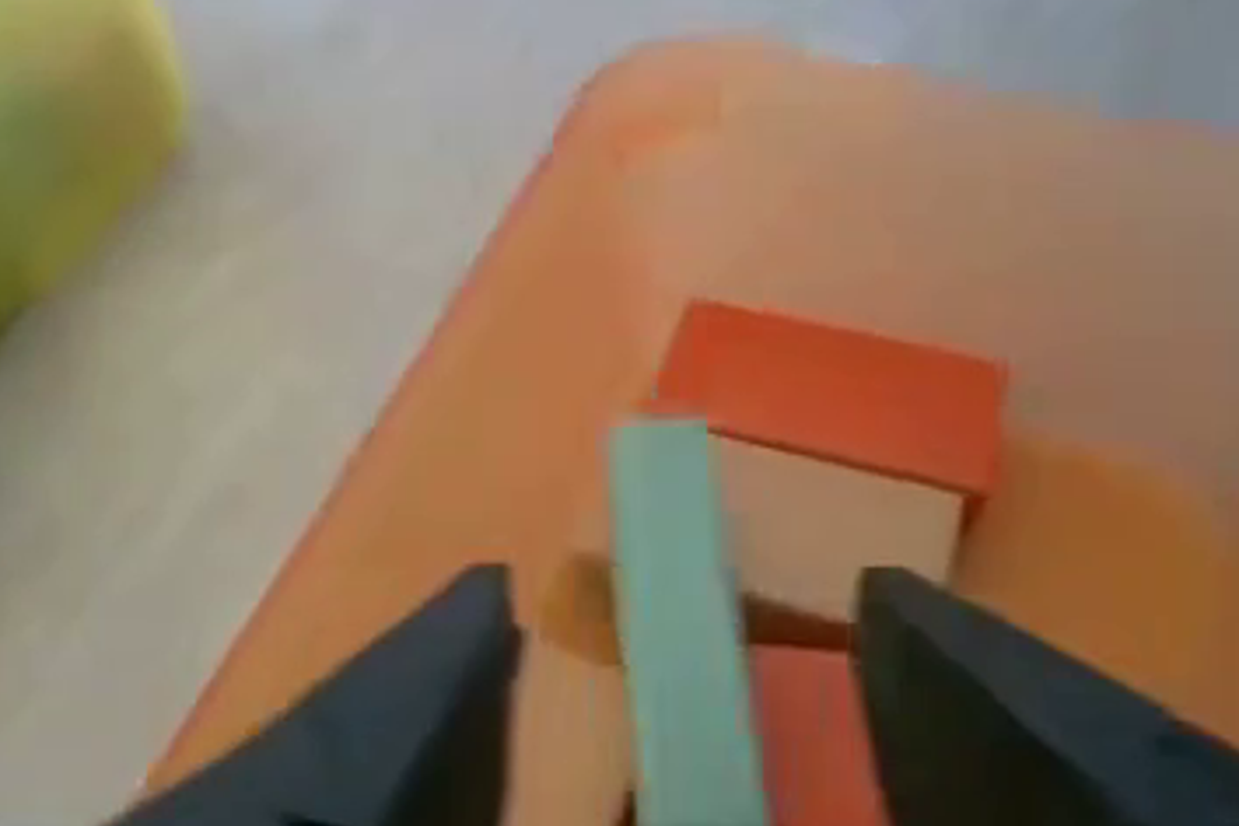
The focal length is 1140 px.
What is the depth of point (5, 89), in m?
0.234
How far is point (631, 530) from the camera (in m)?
0.161
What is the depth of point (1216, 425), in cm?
19.0
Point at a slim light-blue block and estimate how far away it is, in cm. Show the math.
Pixel: (698, 803)
Edges: (627, 670), (742, 655)
Span in the image = √((742 - 627)² + (670 - 655)²) = 116 px
True span ≈ 1.5 cm
Depth = focal length · true span / span in the image = 1140 · 1.5 / 116 = 14.7 cm
